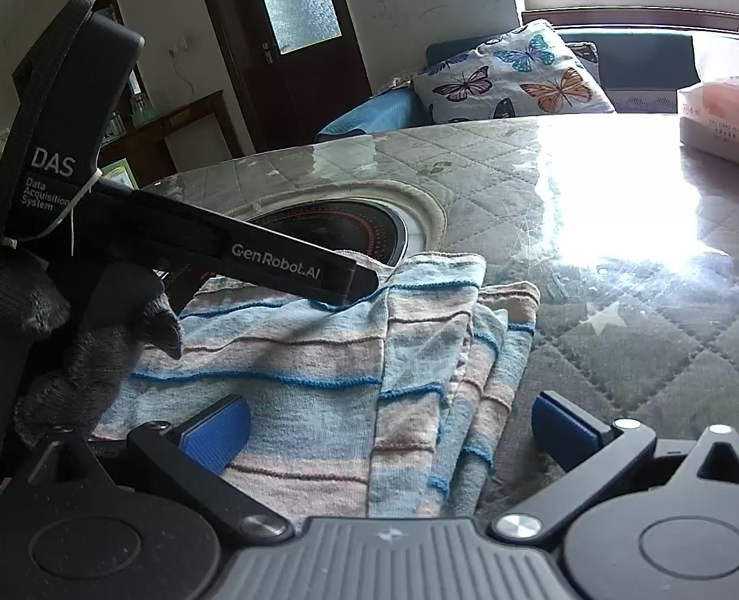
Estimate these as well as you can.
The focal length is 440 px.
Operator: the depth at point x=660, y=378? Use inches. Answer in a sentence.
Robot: The range from the camera to point x=660, y=378 is 5.6 inches.
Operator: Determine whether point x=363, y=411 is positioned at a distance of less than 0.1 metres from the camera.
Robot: nope
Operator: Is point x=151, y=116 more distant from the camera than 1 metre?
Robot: yep
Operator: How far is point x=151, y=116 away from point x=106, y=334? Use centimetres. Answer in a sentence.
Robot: The distance from point x=151, y=116 to point x=106, y=334 is 305.0 centimetres.
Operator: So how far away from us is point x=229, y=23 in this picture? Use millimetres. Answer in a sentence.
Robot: Seen from the camera, point x=229, y=23 lies at a depth of 2105 millimetres.
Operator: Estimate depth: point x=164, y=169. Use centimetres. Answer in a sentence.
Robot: In this image, the depth of point x=164, y=169 is roughly 285.3 centimetres.
